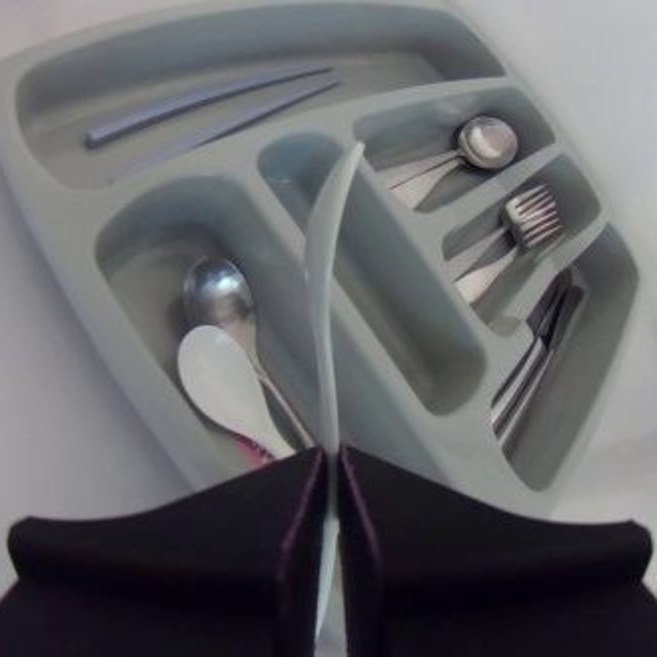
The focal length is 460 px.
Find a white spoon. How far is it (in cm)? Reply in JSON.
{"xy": [224, 384], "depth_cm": 15.5}
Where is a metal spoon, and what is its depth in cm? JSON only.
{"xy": [216, 296], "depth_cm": 15.8}
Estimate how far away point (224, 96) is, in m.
0.211
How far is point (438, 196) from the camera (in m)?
0.269
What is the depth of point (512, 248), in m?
0.287
